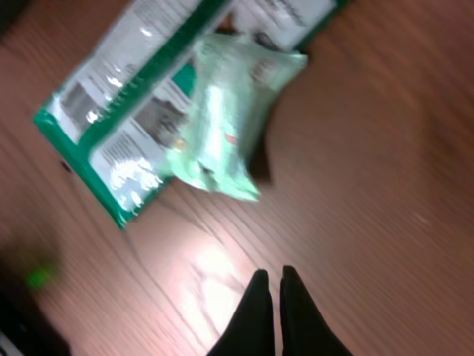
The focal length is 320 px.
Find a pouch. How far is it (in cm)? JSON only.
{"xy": [226, 119], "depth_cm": 23.5}
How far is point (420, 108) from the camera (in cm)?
24.3
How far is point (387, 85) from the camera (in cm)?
24.7
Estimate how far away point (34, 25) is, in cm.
30.7
